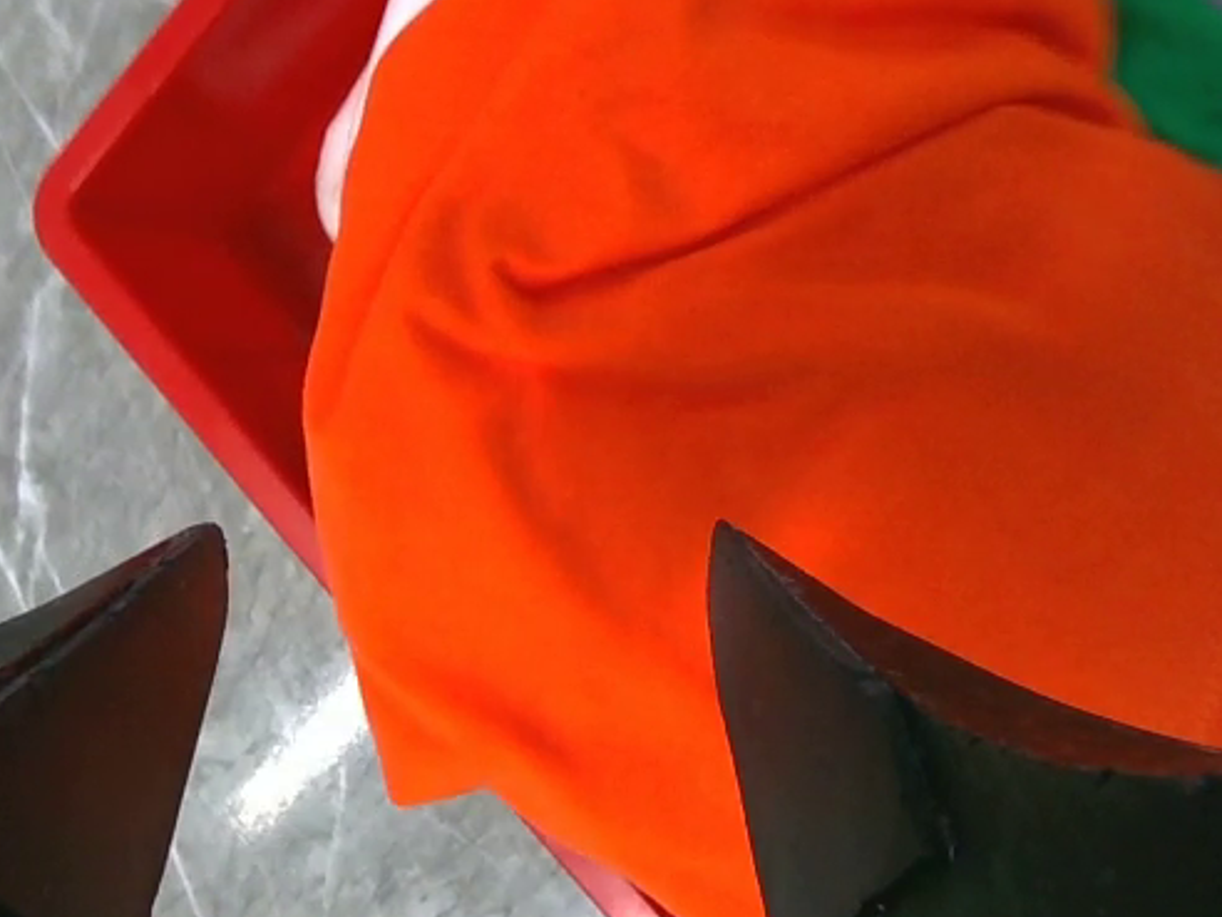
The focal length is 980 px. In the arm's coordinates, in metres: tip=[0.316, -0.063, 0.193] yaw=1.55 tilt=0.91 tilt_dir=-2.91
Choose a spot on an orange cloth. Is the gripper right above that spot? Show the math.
Orange cloth: pixel (761, 207)
Where the gripper would land: (551, 521)
Offset right in the picture ≈ 0.041 m
Offset up in the picture ≈ 0.063 m
Picture right, in the arm's axes = (cos(yaw), sin(yaw)) = (cos(1.55), sin(1.55)) = (0.021, 1.000)
Picture up, in the arm's axes = (-sin(yaw), cos(yaw)) = (-1.000, 0.021)
Move = offset right × picture right + offset up × picture up = 0.041 × (0.021, 1.000) + 0.063 × (-1.000, 0.021) = (-0.062, 0.042) m
Target = tip + move = (0.316, -0.063) + (-0.062, 0.042) = (0.254, -0.021) m
Distance to move = √((-0.062)² + 0.042²) = 0.075 m
Lined up (within 0.02 m)? 0.075 ≥ 0.02, so no
